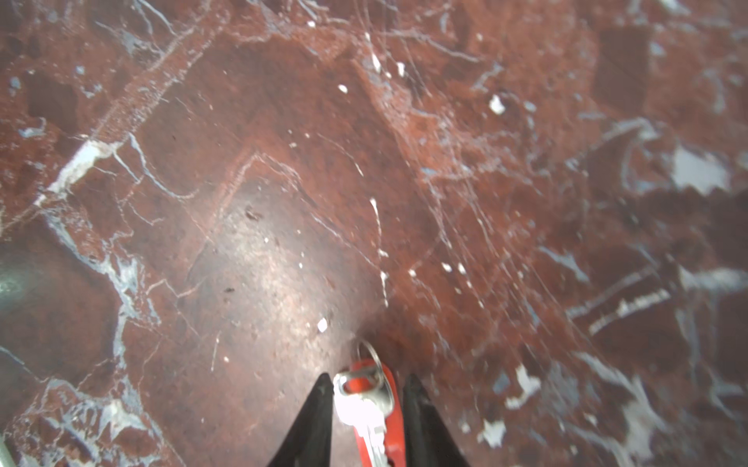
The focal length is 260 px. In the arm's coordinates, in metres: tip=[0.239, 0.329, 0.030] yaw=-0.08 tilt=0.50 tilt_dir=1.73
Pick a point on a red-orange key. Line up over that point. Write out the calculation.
Red-orange key: pixel (372, 400)
Where the gripper would land: (366, 364)
Gap right in the picture ~ 0.002 m
Gap up in the picture ~ -0.012 m
Picture right, in the arm's axes = (cos(yaw), sin(yaw)) = (cos(-0.08), sin(-0.08)) = (0.997, -0.080)
Picture up, in the arm's axes = (-sin(yaw), cos(yaw)) = (0.080, 0.997)
Move = gap right * picture right + gap up * picture up = 0.002 * (0.997, -0.080) + (-0.012) * (0.080, 0.997) = (0.001, -0.012) m
New position = tip + move = (0.239, 0.329) + (0.001, -0.012) = (0.240, 0.317) m
Distance to move = sqrt(0.001**2 + (-0.012)**2) = 0.012 m
Lined up before moving (within 0.02 m)? 0.012 < 0.02, so yes
